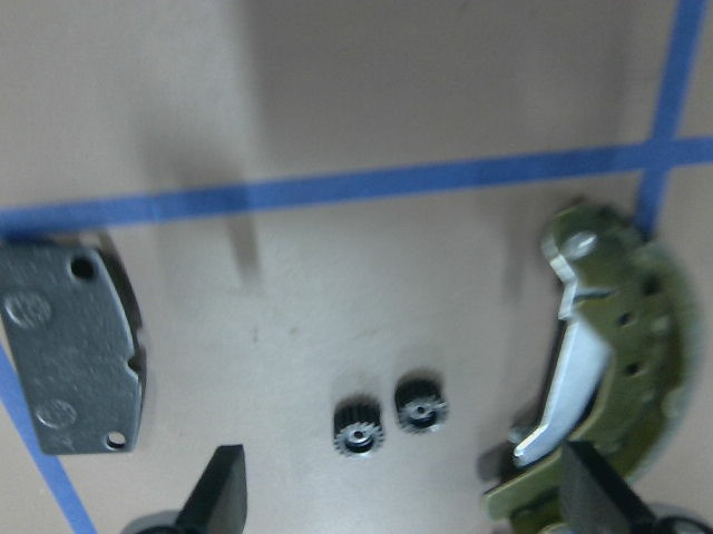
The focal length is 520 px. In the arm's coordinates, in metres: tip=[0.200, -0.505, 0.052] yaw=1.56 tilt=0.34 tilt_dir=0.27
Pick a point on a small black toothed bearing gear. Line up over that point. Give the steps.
Small black toothed bearing gear: pixel (358, 422)
Going straight down, the gripper lands at: (378, 357)
Offset right in the picture ≈ -0.009 m
Offset up in the picture ≈ -0.027 m
Picture right, in the arm's axes = (cos(yaw), sin(yaw)) = (cos(1.56), sin(1.56)) = (0.011, 1.000)
Picture up, in the arm's axes = (-sin(yaw), cos(yaw)) = (-1.000, 0.011)
Move = offset right × picture right + offset up × picture up = -0.009 × (0.011, 1.000) + (-0.027) × (-1.000, 0.011) = (0.027, -0.009) m
Goal = tip + move = (0.200, -0.505) + (0.027, -0.009) = (0.227, -0.514) m
Length of the move = √(0.027² + (-0.009)²) = 0.028 m
Lined up to begin with (within 0.02 m)? 0.028 ≥ 0.02, so no
